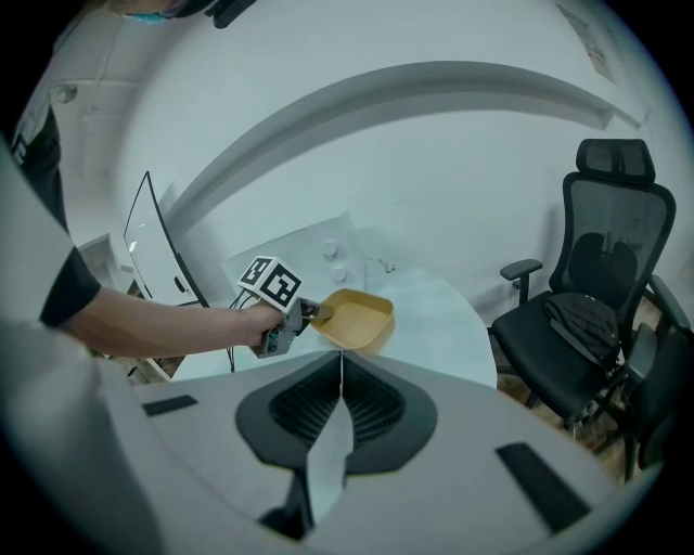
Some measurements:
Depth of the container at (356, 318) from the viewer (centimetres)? 35.6 centimeters
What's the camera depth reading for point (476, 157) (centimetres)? 51.1 centimeters
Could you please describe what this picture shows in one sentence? A wide-angle view from a gripper shows a person's arm using a hand-held device with a black-and-white marker cube at a round table, with an office chair nearby in a white room.
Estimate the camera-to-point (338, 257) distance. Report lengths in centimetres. 44.1 centimeters
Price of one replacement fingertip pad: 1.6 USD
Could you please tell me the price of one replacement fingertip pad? One replacement fingertip pad costs 1.6 USD.
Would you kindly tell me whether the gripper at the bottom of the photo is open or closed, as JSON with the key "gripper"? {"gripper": "closed"}
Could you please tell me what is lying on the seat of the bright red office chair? The office chair is actually black rather than red, and a dark item that looks like a bag is lying on its seat.
